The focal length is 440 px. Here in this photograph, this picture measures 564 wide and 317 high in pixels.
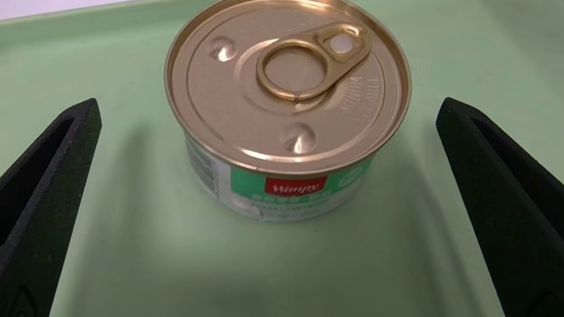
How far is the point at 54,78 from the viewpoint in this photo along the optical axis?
159 millimetres

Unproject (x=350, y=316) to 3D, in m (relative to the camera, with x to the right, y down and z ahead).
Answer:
(0.018, 0.043, 0.126)

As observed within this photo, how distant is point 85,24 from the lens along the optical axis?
0.536 feet

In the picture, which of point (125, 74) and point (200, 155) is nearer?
point (200, 155)

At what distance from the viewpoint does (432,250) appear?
0.454 ft

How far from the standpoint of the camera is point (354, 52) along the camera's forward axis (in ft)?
0.418

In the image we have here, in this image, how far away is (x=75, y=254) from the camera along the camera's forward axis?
0.127 m

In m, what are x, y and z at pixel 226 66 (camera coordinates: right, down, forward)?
(-0.016, -0.026, 0.123)

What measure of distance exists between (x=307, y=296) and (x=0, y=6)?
7.01 inches

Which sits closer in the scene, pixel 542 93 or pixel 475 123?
pixel 475 123

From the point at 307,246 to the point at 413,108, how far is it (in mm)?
66

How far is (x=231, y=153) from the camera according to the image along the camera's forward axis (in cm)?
10.9

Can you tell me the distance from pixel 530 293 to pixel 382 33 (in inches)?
3.02

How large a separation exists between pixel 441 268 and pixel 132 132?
10.7cm

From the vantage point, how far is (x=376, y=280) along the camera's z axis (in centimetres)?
13.2

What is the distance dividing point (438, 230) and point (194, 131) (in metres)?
0.081

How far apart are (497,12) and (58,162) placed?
0.607ft

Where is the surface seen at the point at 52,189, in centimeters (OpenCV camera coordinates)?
(-4.5, 0.6, 8.3)

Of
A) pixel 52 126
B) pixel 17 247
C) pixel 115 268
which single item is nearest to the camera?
pixel 17 247

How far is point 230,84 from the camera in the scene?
0.393 ft

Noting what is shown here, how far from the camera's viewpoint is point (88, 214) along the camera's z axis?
13.3 cm

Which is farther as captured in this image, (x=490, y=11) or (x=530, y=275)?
(x=490, y=11)

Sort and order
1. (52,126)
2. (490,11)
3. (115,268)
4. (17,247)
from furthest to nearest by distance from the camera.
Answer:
(490,11) > (115,268) > (52,126) > (17,247)
